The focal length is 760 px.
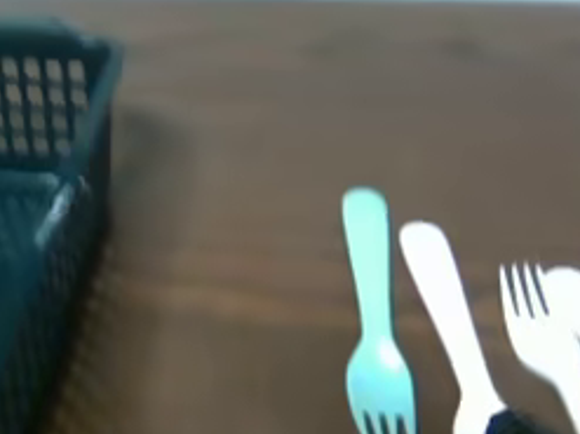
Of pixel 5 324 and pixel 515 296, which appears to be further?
pixel 515 296

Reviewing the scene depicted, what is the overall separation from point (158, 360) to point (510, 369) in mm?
144

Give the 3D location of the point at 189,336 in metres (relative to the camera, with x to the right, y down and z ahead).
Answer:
(-0.045, 0.053, 0.339)

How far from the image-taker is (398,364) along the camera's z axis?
33.7 cm

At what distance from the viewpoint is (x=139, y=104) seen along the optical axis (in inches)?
18.93

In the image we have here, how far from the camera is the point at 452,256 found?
39.1cm

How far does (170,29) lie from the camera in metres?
0.56

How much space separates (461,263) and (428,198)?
1.98 inches

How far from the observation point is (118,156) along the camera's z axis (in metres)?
0.44

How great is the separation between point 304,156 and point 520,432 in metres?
0.36

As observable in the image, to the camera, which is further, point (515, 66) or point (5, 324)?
point (515, 66)

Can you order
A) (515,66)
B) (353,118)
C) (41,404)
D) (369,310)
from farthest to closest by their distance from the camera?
(515,66), (353,118), (369,310), (41,404)

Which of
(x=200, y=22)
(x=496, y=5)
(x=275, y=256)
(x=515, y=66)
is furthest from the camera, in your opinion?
(x=496, y=5)

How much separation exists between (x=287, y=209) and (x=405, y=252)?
2.45 inches

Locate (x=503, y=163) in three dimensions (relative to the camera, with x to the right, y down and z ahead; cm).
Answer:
(11.3, -3.0, 45.2)

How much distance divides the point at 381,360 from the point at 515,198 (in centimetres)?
13.9

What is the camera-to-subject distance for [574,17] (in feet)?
1.95

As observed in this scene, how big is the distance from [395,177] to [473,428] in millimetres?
158

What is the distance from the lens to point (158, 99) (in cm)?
48.7

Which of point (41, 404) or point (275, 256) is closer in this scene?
point (41, 404)

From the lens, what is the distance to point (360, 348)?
342mm

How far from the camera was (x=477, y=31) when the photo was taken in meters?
0.57

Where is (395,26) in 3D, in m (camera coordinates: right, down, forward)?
(0.073, -0.138, 0.577)
